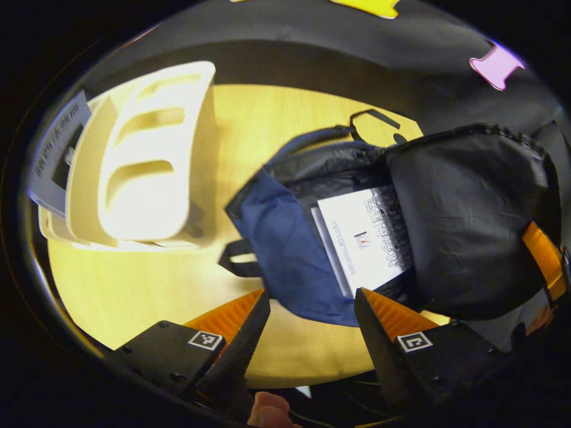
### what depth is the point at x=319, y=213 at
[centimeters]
27.4 cm

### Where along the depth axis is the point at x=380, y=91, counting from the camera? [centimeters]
35.9 cm

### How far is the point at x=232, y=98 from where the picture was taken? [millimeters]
363 mm

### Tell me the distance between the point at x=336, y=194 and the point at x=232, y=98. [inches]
14.2 in

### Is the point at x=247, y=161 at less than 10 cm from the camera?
No

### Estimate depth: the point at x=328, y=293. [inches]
10.0 in

